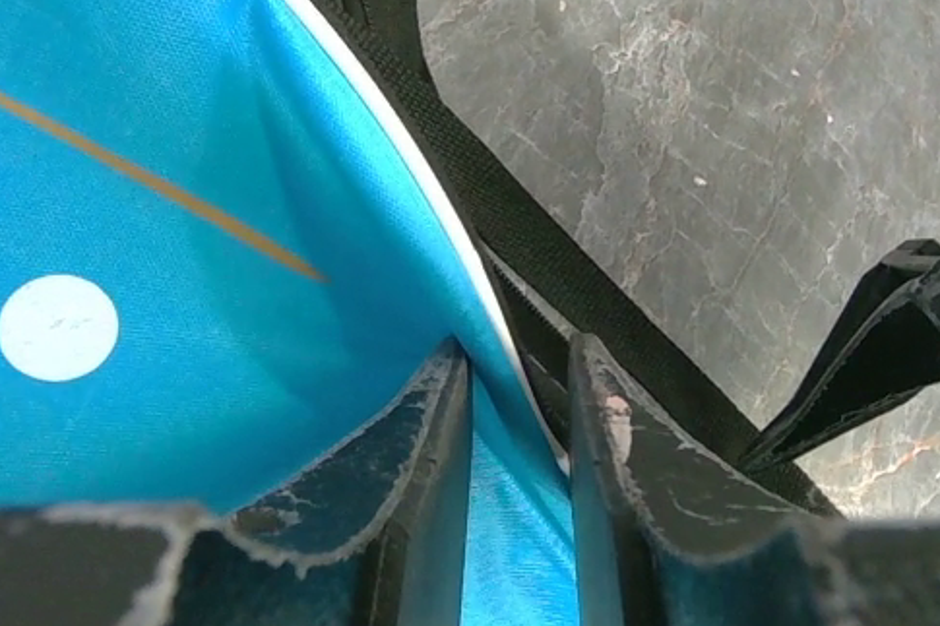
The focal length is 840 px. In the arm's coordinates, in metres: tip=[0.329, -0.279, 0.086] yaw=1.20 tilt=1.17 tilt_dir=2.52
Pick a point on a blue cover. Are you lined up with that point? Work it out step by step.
Blue cover: pixel (86, 272)
Going straight down, the gripper lands at: (520, 355)
Error right in the image ≈ -0.069 m
Error up in the image ≈ 0.015 m
Image right, in the arm's axes = (cos(yaw), sin(yaw)) = (cos(1.20), sin(1.20)) = (0.362, 0.932)
Image up, in the arm's axes = (-sin(yaw), cos(yaw)) = (-0.932, 0.362)
Move = error right * image right + error up * image up = -0.069 * (0.362, 0.932) + 0.015 * (-0.932, 0.362) = (-0.039, -0.059) m
New position = tip + move = (0.329, -0.279) + (-0.039, -0.059) = (0.290, -0.338) m
Distance to move = sqrt((-0.039)^2 + (-0.059)^2) = 0.071 m
Lined up (within 0.02 m)? 0.071 >= 0.02, so no
